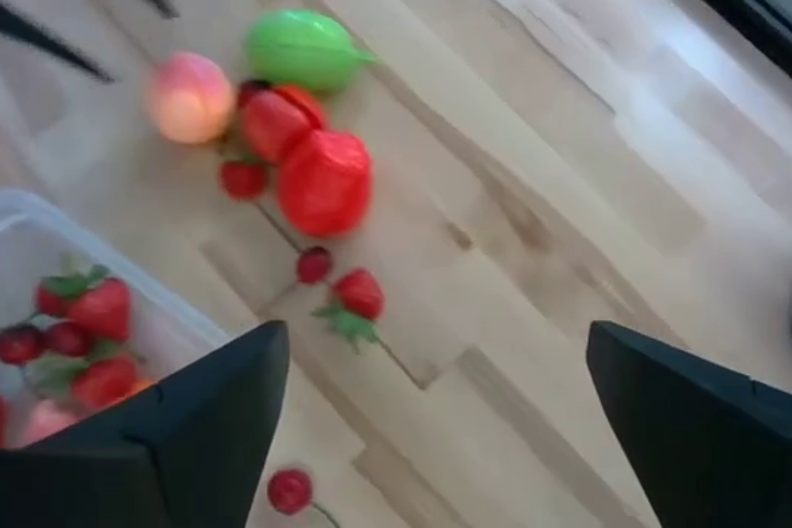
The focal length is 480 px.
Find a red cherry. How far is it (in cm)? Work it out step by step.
Position in the image: (288, 484)
Endpoints: (267, 492), (312, 492)
Apparent size = 312 − 267 = 45 px
Actual size ≈ 2.3 cm
Distance from the camera = focal length × actual size ÷ apparent size = 480 × 2.3 ÷ 45 = 24.5 cm
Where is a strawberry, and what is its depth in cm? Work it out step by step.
Position in the image: (98, 312)
Endpoints: (95, 334), (111, 277)
Apparent size = √((111 − 95)² + (334 − 277)²) = 59 px
Actual size ≈ 3.2 cm
Distance from the camera = focal length × actual size ÷ apparent size = 480 × 3.2 ÷ 59 = 26.0 cm
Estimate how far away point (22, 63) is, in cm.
31.8
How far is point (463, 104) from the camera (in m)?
0.335
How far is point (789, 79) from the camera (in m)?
0.360
